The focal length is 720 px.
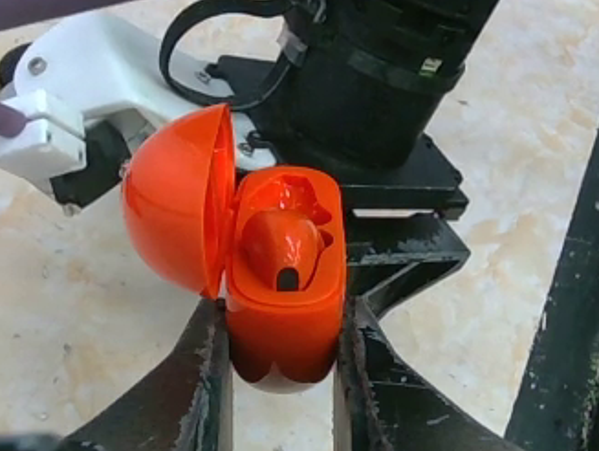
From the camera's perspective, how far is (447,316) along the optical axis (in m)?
0.356

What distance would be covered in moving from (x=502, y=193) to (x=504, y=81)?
10.5 centimetres

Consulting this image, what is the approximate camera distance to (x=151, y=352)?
1.038 ft

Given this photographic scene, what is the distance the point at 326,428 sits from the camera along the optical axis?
0.309 m

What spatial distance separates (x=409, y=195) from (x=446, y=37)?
2.16 inches

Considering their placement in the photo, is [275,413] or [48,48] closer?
[48,48]

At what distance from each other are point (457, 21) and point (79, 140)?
11.3cm

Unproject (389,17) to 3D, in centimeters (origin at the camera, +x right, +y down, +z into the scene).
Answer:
(2.6, -6.0, 20.5)

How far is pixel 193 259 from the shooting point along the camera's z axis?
0.357 feet

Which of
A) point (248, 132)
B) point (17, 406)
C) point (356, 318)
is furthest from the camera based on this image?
point (17, 406)

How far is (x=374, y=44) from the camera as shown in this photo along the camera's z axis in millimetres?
212

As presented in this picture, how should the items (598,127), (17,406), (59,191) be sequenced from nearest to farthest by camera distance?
(59,191), (17,406), (598,127)

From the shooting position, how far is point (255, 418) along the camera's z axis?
306mm

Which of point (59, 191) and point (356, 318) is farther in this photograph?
point (59, 191)

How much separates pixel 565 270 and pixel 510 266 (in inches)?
1.50

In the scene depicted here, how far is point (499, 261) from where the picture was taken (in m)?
0.384

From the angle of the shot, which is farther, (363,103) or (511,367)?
(511,367)

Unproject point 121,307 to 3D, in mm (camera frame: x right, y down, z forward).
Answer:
(-82, 37, 328)

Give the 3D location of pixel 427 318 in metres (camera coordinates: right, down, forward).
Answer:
(0.063, 0.045, 0.353)

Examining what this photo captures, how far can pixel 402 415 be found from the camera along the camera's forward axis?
0.282 ft

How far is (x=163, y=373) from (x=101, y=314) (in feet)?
0.769

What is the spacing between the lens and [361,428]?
0.085m

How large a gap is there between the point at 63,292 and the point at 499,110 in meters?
0.293
